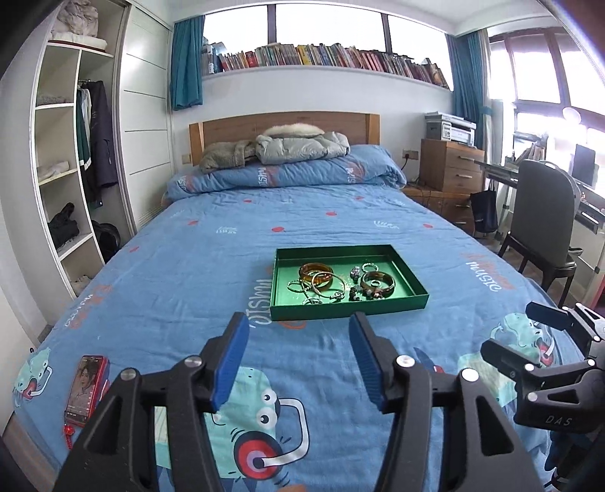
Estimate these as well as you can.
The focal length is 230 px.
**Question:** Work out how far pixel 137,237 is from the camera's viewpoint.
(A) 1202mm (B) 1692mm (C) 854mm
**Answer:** C

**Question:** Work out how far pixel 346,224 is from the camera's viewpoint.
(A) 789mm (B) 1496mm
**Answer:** A

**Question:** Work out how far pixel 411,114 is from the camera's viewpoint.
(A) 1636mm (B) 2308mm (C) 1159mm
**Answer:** A

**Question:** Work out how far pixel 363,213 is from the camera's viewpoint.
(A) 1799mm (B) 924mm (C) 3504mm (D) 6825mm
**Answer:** B

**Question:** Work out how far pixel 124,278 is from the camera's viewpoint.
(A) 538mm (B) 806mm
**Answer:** A

